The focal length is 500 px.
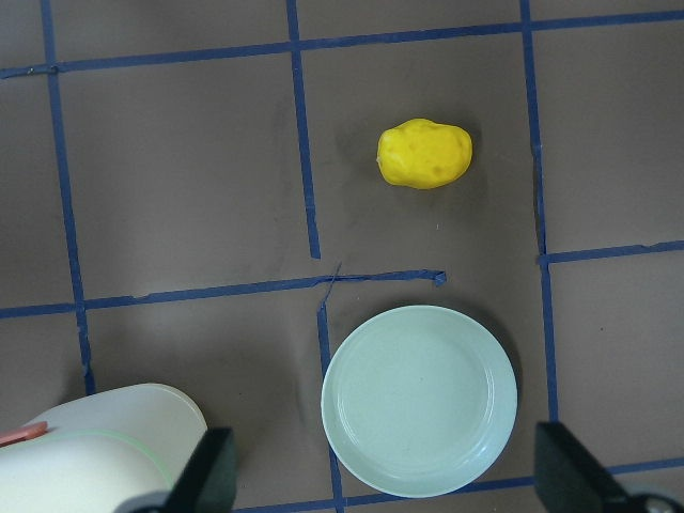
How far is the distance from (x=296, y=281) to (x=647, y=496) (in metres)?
0.453

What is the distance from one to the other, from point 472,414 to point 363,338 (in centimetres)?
14.9

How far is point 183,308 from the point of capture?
54.0 cm

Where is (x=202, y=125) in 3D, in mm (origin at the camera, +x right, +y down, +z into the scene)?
(-151, -140, 529)

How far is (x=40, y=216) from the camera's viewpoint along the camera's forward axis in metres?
0.528

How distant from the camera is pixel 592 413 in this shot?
1.843ft

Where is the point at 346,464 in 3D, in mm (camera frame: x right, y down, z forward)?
(3, 225, 538)

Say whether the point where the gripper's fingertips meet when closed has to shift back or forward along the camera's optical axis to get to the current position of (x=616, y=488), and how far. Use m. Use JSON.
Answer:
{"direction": "back", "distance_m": 0.048}

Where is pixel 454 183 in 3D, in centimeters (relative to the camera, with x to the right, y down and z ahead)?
(12.0, -8.0, 54.1)

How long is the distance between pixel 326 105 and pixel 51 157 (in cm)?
29.7

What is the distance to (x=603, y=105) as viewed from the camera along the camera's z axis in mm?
542

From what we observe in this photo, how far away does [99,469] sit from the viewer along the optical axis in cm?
36.5

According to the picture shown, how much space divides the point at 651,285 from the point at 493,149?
236 mm

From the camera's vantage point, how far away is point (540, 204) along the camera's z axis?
1.792 ft

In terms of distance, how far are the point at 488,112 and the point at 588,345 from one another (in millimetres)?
282

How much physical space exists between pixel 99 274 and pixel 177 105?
7.85 inches

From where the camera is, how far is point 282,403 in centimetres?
55.0

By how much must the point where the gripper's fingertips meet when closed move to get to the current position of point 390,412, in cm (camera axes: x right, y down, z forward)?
(3.9, 11.3, 38.7)

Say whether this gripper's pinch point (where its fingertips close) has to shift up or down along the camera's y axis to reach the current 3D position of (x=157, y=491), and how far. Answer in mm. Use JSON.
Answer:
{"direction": "down", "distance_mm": 123}

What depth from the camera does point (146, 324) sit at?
1.771 ft

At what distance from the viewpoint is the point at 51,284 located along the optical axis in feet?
1.734

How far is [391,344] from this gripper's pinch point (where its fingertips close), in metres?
0.385
